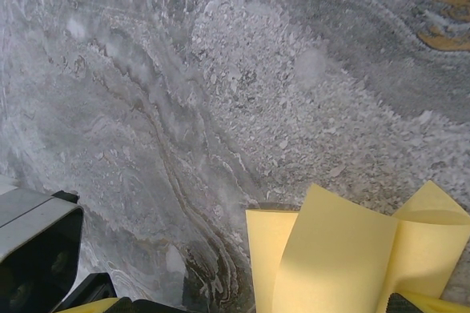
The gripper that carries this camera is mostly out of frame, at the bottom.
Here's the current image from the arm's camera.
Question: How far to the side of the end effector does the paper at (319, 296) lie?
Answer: right 0.7 inches

